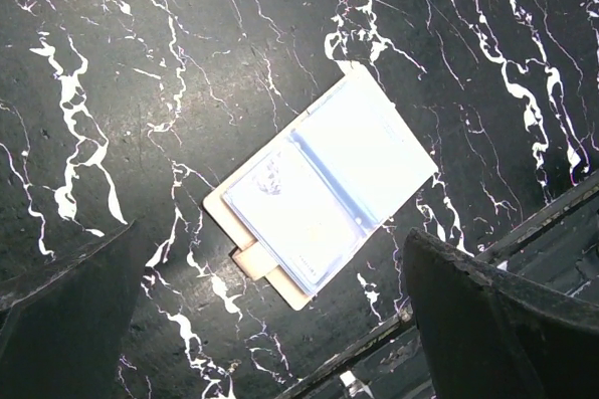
Give a pixel on the card holder, and its distance along the optical axis in mm.
327,192, 310 millimetres
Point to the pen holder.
I'd need a view that shows the pen holder, and this one doesn't.
